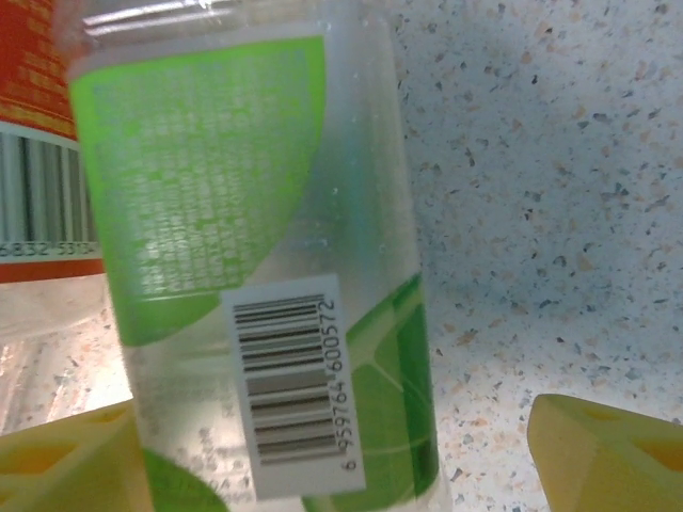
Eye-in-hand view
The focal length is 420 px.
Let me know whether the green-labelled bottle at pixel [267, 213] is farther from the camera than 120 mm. No
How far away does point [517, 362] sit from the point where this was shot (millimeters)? 120
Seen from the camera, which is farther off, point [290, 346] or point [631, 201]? point [631, 201]
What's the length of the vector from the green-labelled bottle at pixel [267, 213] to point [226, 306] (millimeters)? 15
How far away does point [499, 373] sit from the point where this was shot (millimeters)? 120
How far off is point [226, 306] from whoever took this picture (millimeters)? 60
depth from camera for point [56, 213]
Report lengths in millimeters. 77
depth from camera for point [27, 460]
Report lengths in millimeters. 71
